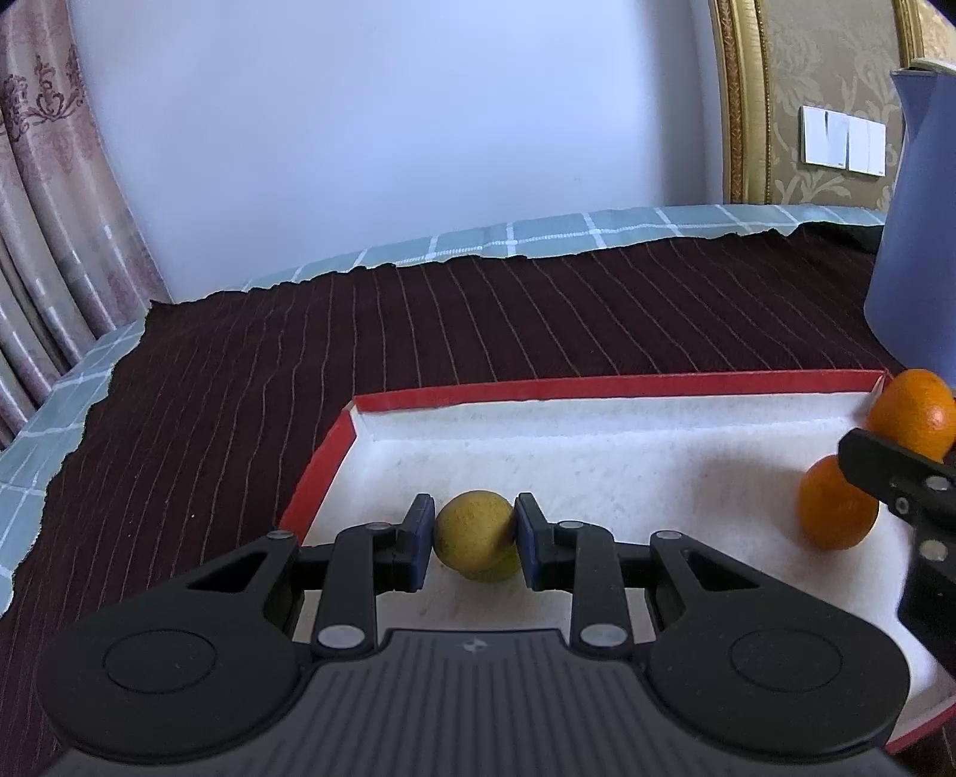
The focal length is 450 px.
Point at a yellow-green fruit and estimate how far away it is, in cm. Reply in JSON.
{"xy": [476, 524], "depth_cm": 12.8}
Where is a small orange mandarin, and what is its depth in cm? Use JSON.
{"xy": [835, 511], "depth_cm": 13.5}
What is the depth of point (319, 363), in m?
0.336
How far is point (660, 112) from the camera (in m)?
0.545
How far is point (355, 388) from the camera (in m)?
0.304
